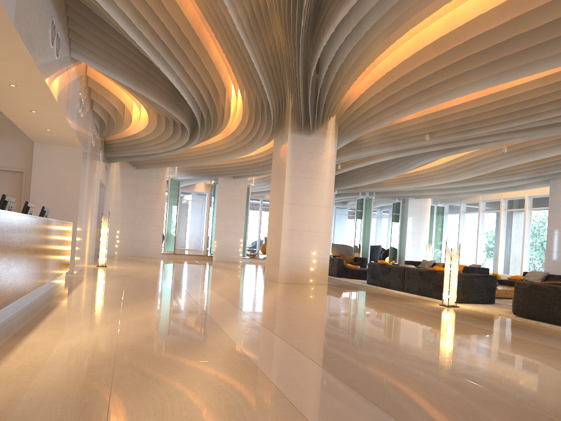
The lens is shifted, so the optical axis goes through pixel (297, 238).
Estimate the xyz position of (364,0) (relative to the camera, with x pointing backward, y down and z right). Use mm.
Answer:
(-5555, -2723, 769)

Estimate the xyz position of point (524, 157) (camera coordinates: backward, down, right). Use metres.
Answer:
(-12.68, -2.13, 5.92)

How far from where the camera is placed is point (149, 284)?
29.4 ft

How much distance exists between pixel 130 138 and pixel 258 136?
16.2 ft

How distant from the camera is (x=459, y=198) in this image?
2335cm

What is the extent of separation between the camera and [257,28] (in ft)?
21.4

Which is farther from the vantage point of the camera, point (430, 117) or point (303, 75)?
point (430, 117)

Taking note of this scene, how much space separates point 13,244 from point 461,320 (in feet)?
18.5

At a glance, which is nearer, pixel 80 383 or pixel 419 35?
pixel 80 383

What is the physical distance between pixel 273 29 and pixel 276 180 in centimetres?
537

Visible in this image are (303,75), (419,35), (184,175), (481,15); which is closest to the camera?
(481,15)

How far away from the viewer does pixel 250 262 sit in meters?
20.9

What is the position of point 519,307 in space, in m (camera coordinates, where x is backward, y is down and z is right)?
(-7.67, 1.08, 3.51)

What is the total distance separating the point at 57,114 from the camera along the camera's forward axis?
23.5ft

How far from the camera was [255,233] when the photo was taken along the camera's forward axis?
94.7 ft

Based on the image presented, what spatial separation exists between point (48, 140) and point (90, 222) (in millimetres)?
3890

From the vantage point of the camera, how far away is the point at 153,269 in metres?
12.8

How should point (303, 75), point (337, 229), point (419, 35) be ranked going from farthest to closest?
point (337, 229)
point (303, 75)
point (419, 35)

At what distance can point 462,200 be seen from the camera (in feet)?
76.8

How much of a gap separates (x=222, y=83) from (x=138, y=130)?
5403mm

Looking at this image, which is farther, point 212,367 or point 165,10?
point 165,10

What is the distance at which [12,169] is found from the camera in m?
9.72

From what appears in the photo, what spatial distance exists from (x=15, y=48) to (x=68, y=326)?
8.82ft
